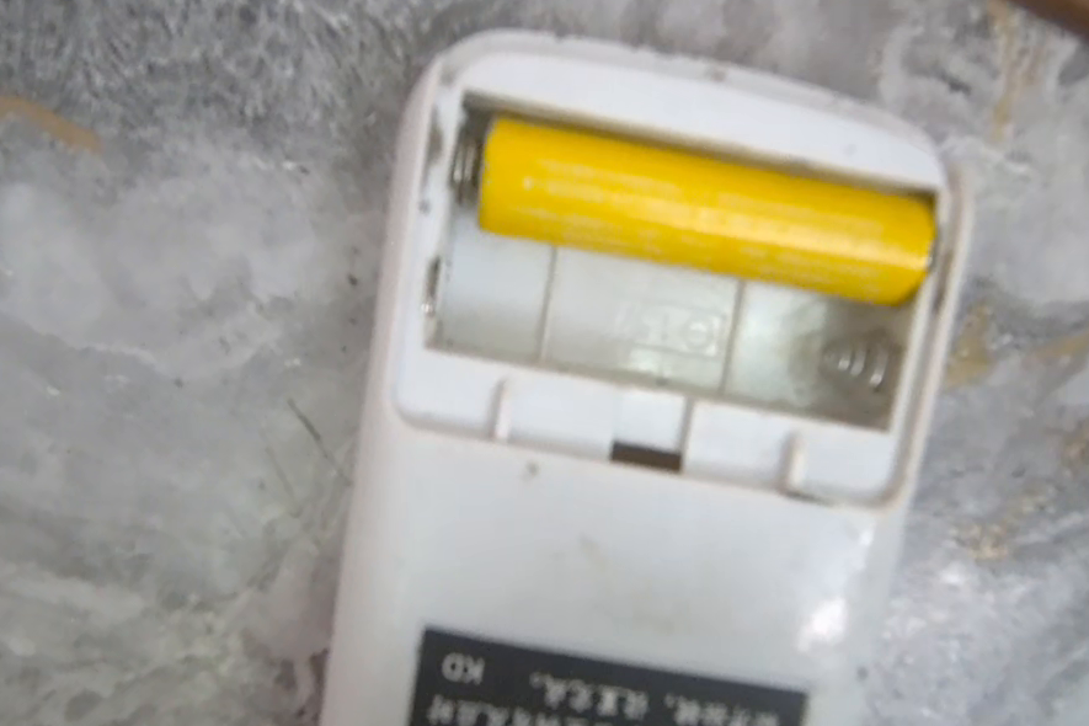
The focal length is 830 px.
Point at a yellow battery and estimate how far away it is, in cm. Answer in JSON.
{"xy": [593, 192], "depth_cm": 7.5}
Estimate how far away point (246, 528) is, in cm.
9.2
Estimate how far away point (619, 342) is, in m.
0.08
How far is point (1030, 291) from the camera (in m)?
0.09
